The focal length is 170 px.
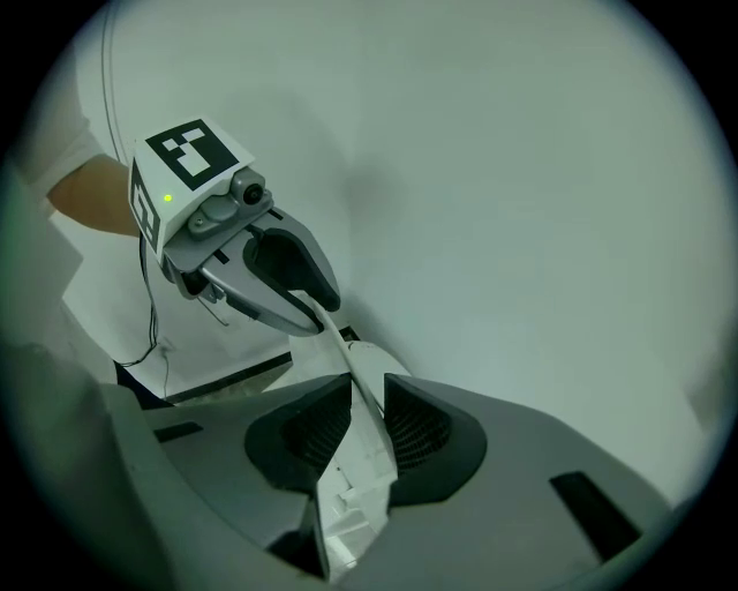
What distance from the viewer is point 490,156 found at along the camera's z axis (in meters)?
0.23

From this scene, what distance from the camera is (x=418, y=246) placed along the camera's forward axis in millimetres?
452

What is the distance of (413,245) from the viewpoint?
0.46 m

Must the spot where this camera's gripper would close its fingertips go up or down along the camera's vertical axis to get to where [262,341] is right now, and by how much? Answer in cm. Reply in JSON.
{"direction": "down", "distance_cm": 18.9}

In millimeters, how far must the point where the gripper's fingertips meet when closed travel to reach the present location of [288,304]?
72

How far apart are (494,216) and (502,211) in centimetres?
1.8

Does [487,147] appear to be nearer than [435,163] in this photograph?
Yes

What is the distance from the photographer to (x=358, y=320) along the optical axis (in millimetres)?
917

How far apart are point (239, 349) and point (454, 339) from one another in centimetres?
89.9

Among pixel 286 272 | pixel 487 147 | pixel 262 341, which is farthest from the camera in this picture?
pixel 262 341

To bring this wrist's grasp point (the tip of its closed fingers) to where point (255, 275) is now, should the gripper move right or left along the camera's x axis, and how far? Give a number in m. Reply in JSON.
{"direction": "left", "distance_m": 0.078}

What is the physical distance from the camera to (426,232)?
41.5 cm

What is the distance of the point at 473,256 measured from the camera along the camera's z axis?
1.083 ft

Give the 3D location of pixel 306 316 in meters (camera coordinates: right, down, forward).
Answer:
(-0.050, 0.020, 0.130)

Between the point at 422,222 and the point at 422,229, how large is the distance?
1.8 cm

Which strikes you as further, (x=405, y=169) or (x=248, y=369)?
(x=248, y=369)

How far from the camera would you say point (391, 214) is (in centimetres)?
49.3

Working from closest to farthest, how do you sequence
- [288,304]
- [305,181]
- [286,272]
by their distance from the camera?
[288,304]
[286,272]
[305,181]

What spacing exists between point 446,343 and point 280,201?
664 millimetres

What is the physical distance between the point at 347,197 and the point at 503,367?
714mm

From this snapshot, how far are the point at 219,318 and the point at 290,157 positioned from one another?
25.13 inches

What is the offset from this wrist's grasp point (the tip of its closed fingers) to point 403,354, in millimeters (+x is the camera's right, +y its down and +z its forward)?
(137, 201, 552)

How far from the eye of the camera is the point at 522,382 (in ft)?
0.93

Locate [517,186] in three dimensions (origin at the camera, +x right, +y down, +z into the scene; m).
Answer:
(0.246, -0.174, 0.213)

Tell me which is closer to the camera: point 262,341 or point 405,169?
point 405,169

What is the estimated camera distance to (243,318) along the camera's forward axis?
0.63 metres

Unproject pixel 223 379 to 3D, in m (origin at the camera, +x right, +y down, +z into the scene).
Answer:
(-0.797, 0.480, 0.716)
